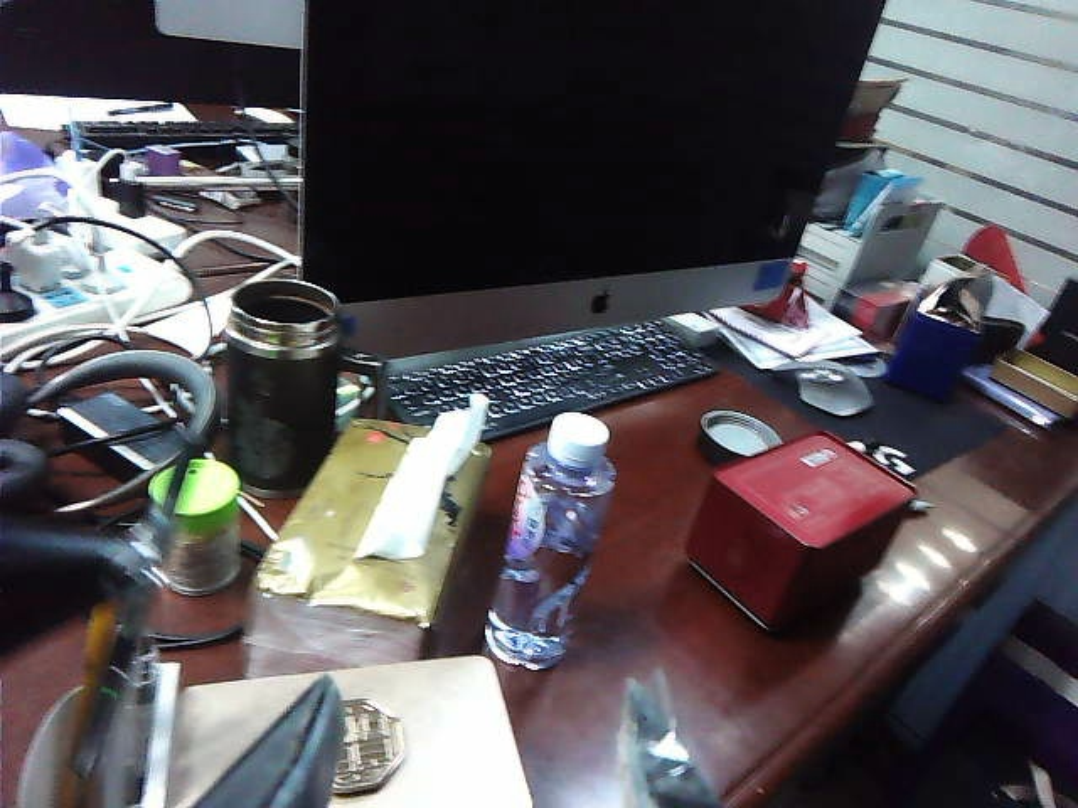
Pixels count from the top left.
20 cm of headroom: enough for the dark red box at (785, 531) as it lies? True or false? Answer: true
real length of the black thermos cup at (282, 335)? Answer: 16.9 cm
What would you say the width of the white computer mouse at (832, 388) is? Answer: 11.1 cm
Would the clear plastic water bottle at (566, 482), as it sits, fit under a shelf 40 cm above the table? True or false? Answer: true
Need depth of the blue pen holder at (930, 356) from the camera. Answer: 100.2 cm
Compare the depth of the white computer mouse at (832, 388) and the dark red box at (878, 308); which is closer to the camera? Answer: the white computer mouse
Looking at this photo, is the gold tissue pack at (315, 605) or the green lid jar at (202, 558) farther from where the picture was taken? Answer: the green lid jar
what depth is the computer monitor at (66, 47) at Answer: 90.1 cm
